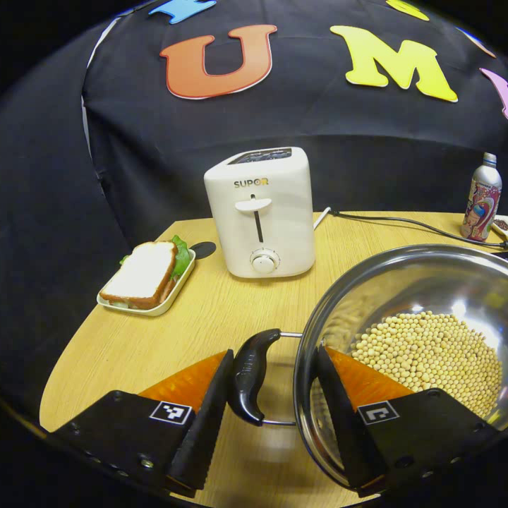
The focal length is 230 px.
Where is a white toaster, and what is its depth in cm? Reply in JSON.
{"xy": [257, 184], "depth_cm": 20.7}
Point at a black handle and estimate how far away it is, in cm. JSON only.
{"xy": [250, 364], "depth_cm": 12.2}
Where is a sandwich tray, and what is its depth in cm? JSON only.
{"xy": [156, 311], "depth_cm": 23.2}
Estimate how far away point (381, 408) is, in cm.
6.5
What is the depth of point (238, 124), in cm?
42.5
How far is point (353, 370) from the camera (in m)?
0.107
